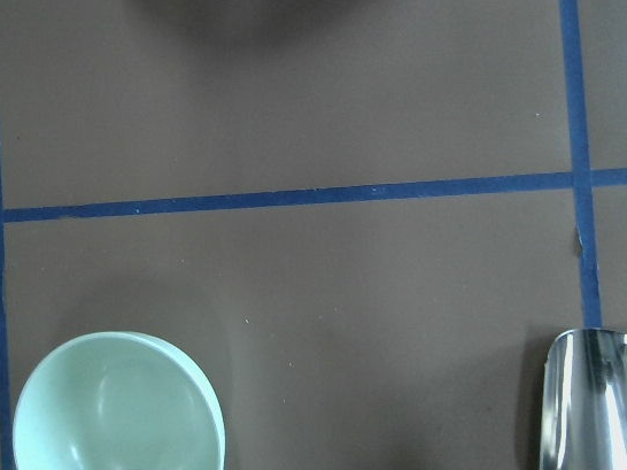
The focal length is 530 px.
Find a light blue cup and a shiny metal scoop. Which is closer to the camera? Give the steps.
Light blue cup: at (117, 400), depth: about 36.4 cm
Shiny metal scoop: at (585, 388), depth: about 30.4 cm
Compare the depths: 30.4 < 36.4
Closer to the camera: shiny metal scoop
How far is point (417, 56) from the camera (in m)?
0.340
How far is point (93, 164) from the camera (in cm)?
38.3
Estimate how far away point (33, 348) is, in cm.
39.0
